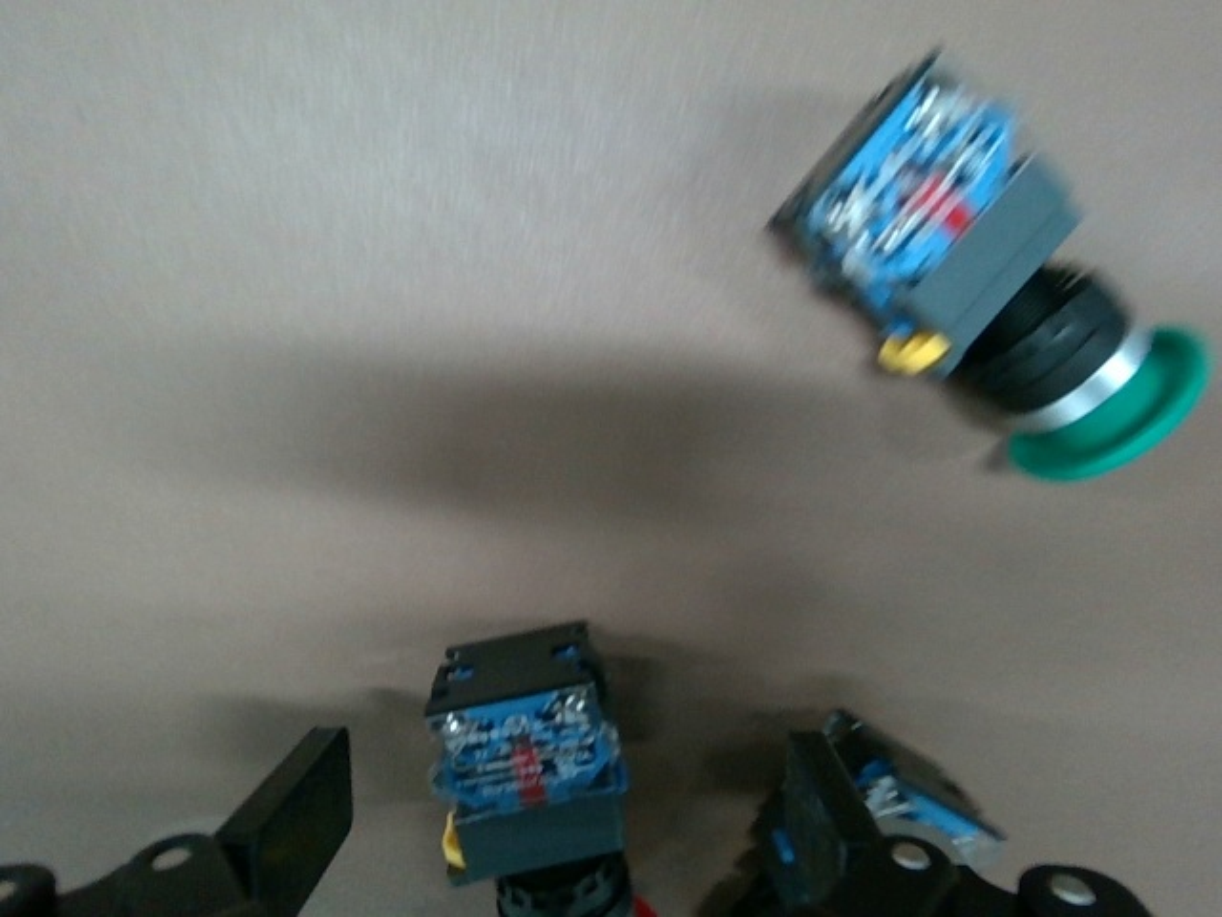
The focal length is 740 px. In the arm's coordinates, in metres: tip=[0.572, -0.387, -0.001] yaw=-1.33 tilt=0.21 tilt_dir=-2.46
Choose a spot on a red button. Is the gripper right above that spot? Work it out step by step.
Red button: at (526, 776)
Going straight down, the gripper lands at: (570, 746)
Offset right in the image ≈ -0.010 m
Offset up in the image ≈ 0.007 m, after correcting for the viewing angle (in raw pixels, the point is below the landing spot)
Image right, in the arm's axes = (cos(yaw), sin(yaw)) = (cos(-1.33), sin(-1.33)) = (0.238, -0.971)
Image up, in the arm's axes = (-sin(yaw), cos(yaw)) = (0.971, 0.238)
Move = offset right × image right + offset up × image up = -0.010 × (0.238, -0.971) + 0.007 × (0.971, 0.238) = (0.004, 0.011) m
Target = tip + move = (0.572, -0.387) + (0.004, 0.011) = (0.576, -0.376) m
Distance to move = √(0.004² + 0.011²) = 0.012 m
Lined up (within 0.02 m)? 0.012 < 0.02, so yes
